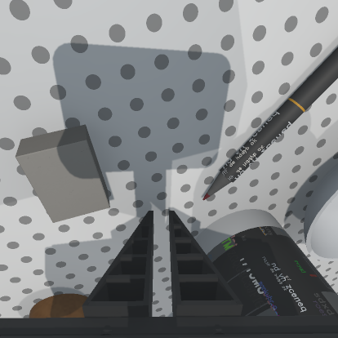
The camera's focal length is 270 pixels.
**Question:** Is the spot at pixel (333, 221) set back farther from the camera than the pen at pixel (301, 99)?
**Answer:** yes

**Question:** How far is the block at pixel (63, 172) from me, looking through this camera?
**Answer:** 0.103 m

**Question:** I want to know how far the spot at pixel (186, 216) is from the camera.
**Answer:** 0.160 m

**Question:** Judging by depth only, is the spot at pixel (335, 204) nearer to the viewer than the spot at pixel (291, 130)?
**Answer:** no

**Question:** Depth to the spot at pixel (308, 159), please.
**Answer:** 0.160 m

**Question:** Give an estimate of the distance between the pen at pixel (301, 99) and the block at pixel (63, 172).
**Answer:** 0.108 m

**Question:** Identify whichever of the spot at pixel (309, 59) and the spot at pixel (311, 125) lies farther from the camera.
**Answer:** the spot at pixel (311, 125)

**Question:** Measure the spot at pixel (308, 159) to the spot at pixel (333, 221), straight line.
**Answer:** 0.068 m

